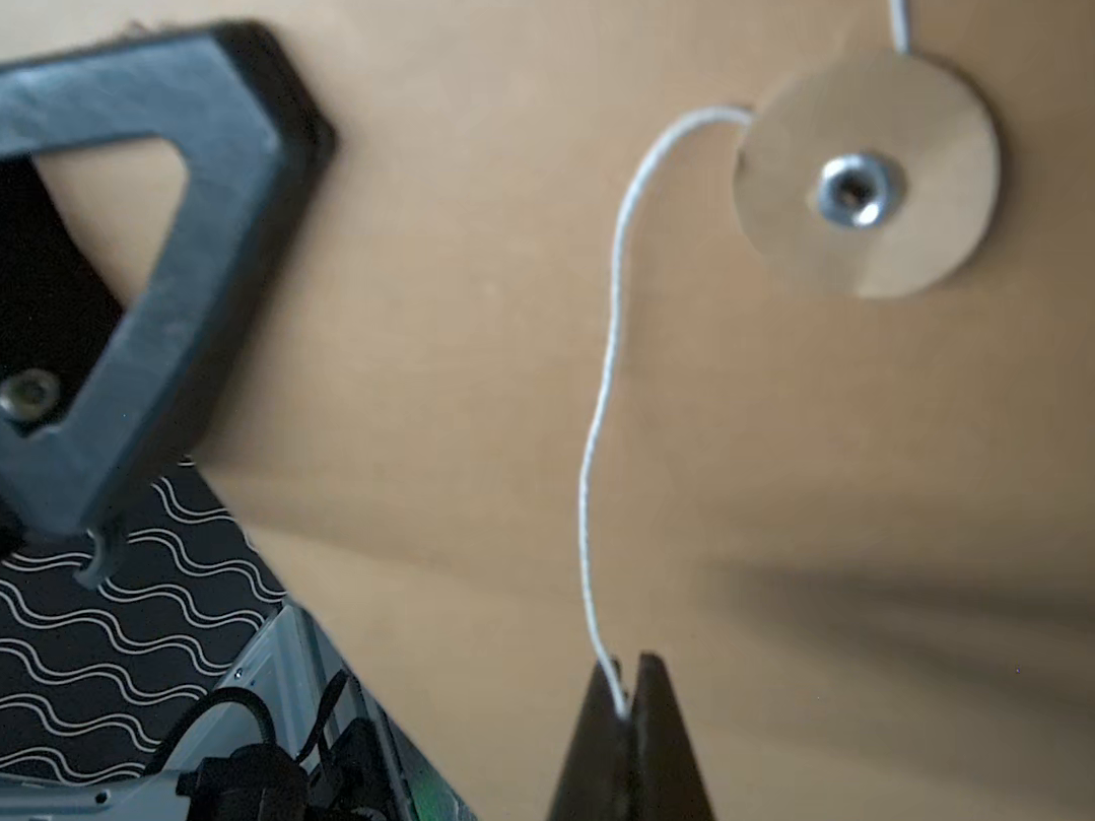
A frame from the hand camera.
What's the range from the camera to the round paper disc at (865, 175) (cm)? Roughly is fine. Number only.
6

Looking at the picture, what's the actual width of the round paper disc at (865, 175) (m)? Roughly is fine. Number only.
0.02

